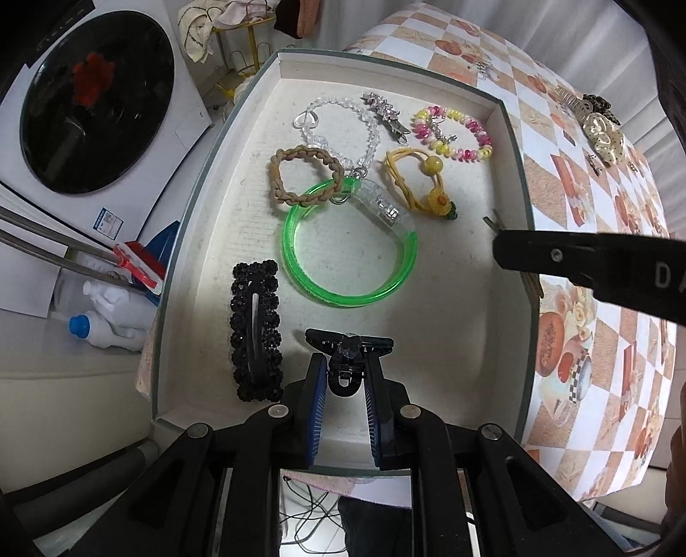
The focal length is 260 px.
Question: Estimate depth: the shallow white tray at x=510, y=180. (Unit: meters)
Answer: Maybe 0.164 m.

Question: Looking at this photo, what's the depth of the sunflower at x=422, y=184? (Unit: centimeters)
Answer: I'd say 17.0 cm.

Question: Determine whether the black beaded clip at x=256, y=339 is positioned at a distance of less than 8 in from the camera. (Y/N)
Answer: Y

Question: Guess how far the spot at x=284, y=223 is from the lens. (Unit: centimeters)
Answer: It's 14.9 cm away.

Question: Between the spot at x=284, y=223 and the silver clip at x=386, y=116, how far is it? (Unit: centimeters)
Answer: Around 12.7 cm.

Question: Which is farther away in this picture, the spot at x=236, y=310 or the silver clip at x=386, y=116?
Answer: That would be the silver clip at x=386, y=116.

